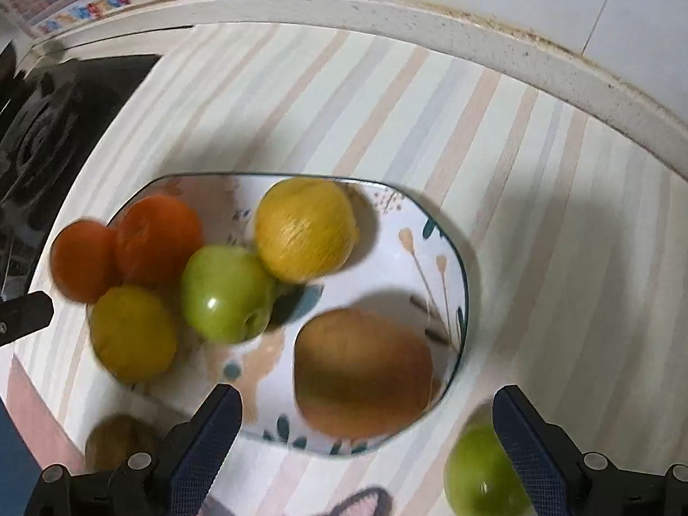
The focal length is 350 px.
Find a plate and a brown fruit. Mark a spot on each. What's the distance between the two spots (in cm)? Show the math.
Plate: at (403, 270), depth ≈ 20.6 cm
Brown fruit: at (363, 372), depth ≈ 14.1 cm
Difference across the image ≈ 5.2 cm
Depth difference = 20.6 - 14.1 = 6.5 cm
Straight-line distance = √(difference across the image² + depth difference²) = √(5.2² + 6.5²) = 8.3 cm
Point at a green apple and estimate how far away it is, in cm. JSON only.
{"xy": [229, 291], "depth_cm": 17.0}
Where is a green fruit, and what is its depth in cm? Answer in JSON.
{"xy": [481, 483], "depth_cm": 14.5}
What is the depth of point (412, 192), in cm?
22.6
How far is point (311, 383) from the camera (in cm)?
14.3
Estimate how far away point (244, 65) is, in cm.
27.3
